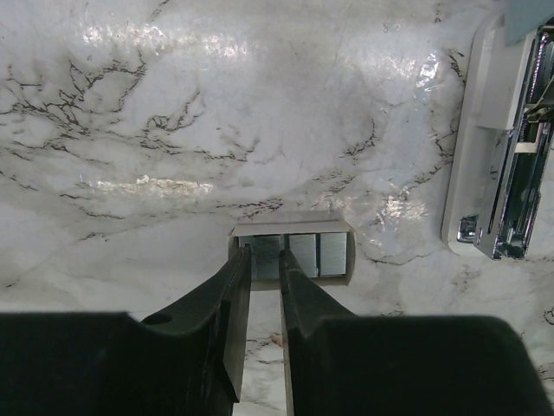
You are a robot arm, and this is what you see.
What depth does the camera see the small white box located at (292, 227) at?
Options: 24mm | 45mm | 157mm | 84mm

157mm

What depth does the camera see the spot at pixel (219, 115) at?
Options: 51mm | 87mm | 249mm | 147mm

147mm

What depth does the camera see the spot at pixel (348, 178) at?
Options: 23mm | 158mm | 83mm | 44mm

158mm

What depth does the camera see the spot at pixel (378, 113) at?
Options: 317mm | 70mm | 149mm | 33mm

149mm

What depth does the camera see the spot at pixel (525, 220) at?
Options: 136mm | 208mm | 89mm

136mm

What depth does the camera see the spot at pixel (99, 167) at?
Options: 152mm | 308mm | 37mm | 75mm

152mm

